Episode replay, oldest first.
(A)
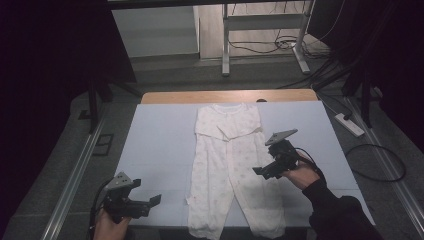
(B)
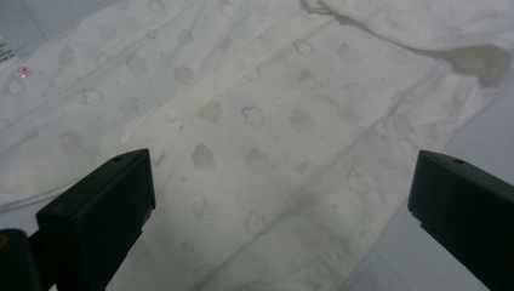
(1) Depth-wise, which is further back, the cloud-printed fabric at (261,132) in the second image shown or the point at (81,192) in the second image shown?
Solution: The cloud-printed fabric at (261,132) in the second image shown
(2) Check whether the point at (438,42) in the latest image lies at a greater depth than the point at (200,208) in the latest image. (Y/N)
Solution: Y
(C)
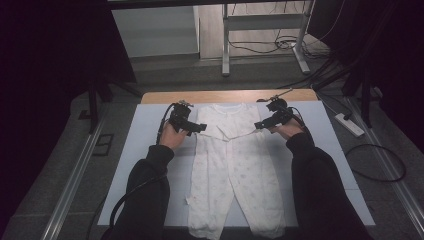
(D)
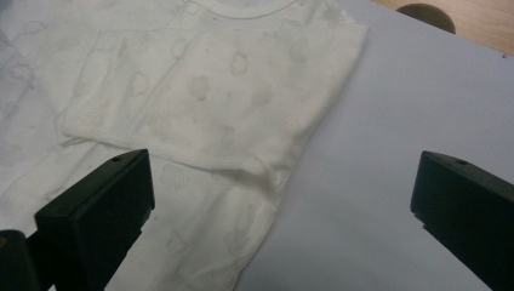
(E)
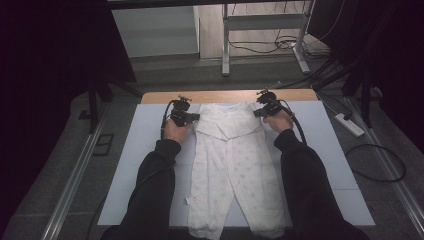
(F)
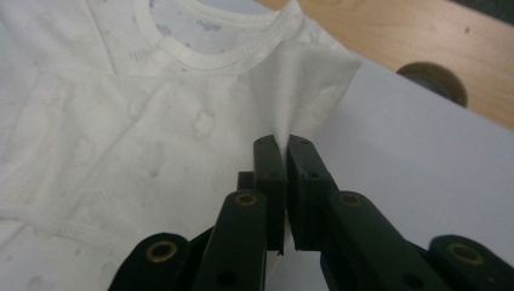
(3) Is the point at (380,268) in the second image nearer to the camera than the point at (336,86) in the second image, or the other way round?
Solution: The point at (380,268) in the second image
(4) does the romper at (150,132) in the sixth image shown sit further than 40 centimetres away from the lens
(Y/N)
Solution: N
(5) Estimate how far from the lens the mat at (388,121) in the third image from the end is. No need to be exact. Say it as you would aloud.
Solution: Sixteen centimetres
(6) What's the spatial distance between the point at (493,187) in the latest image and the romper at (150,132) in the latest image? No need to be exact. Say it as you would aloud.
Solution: Eighteen centimetres
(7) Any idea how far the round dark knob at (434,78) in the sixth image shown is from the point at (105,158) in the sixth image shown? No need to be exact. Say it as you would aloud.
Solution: Twenty-one centimetres
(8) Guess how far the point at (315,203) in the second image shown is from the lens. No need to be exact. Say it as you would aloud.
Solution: Sixteen centimetres
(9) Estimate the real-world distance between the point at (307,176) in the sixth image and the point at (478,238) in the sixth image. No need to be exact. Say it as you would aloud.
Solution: Eleven centimetres
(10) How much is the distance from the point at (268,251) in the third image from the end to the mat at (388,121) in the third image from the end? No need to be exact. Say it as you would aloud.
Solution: Eleven centimetres
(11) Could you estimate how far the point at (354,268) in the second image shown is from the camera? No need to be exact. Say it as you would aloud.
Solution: Fifteen centimetres
